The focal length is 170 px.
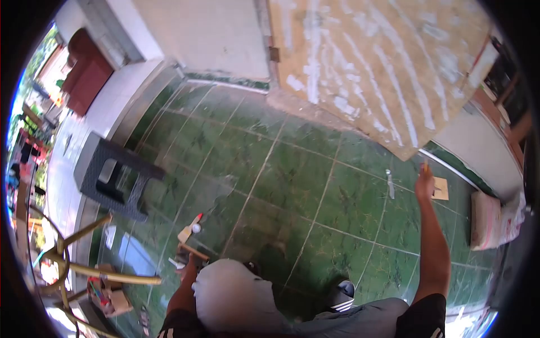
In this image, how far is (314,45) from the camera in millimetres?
538

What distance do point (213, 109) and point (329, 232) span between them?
93.6 centimetres

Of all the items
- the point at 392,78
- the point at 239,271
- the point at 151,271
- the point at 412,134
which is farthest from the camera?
the point at 151,271

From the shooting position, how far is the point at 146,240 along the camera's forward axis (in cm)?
75.2

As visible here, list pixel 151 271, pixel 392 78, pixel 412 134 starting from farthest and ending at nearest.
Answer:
pixel 151 271
pixel 412 134
pixel 392 78

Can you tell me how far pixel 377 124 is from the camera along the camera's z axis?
2.186ft

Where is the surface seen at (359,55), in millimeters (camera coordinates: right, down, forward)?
(307, -403, 450)

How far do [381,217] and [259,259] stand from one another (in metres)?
0.576

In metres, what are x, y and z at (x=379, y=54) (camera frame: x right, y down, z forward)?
(0.352, -0.379, 0.385)

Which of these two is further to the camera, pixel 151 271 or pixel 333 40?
pixel 151 271

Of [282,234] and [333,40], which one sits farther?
[282,234]

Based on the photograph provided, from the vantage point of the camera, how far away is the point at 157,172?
2.886 feet

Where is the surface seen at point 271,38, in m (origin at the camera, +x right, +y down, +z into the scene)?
(0.001, -0.602, 0.617)

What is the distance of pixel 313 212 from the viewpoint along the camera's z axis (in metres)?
0.705

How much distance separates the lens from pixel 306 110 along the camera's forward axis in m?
0.865

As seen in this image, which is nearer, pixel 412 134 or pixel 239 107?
pixel 412 134

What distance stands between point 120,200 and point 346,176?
1.448 meters

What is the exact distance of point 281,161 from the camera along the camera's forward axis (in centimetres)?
80.9

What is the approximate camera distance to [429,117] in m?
0.410

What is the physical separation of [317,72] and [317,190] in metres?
0.526

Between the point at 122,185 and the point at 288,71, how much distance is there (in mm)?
1287

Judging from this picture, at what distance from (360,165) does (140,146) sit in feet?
4.480

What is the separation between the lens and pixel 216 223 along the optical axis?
2.430ft
